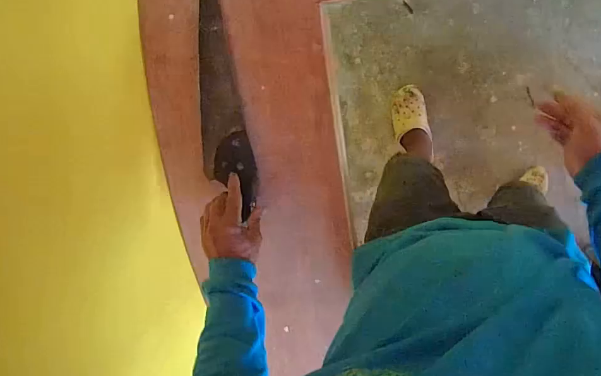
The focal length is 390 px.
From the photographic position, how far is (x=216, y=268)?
518 mm

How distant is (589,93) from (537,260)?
3.299 ft

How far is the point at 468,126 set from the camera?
3.759 feet

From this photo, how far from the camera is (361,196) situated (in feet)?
4.345

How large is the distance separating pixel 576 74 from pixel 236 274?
1150 millimetres

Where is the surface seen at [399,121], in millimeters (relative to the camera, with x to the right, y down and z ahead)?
(306, -207, 1174)

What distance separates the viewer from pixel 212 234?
1.767 feet

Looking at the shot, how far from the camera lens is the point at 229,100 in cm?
55.6

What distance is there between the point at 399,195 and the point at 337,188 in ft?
0.404

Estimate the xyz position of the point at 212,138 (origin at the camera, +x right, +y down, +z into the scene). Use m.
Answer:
(-0.135, -0.073, 0.577)

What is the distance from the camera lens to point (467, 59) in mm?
1096

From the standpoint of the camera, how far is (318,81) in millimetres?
518

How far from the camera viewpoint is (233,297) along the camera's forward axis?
0.504m

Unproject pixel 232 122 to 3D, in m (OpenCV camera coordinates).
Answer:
(-0.101, -0.094, 0.560)

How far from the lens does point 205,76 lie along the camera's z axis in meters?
0.554
